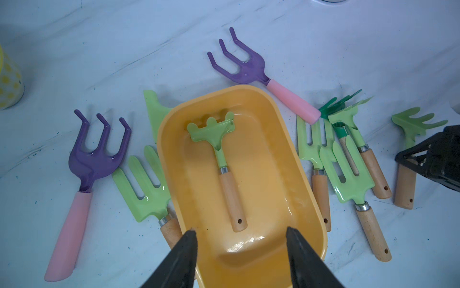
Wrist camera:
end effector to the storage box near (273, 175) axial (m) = 0.15
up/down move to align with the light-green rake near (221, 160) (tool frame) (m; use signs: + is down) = 0.04
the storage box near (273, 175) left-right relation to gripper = right
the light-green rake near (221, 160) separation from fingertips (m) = 0.16
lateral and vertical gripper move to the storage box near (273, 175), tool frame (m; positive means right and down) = [0.06, 0.07]
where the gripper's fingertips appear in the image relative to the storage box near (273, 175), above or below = below
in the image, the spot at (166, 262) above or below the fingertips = below
